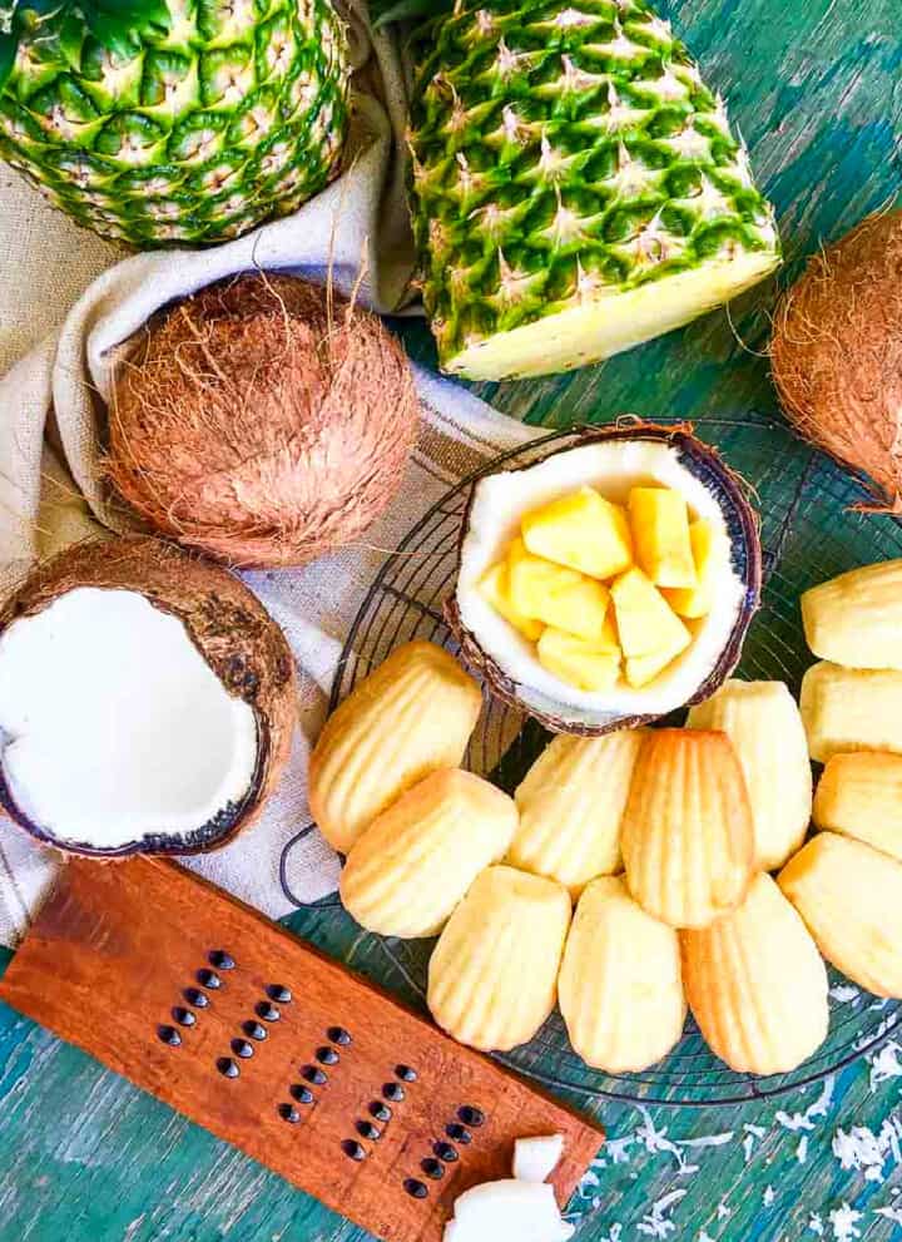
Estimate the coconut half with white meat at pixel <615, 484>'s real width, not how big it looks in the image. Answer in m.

0.115

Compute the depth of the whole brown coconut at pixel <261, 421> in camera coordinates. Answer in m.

0.655

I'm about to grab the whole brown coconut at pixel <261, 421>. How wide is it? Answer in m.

0.110

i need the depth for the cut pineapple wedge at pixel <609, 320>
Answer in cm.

67.6

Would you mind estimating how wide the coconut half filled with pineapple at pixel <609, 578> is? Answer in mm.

112

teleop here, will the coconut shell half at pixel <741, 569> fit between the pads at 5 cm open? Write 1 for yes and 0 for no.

0

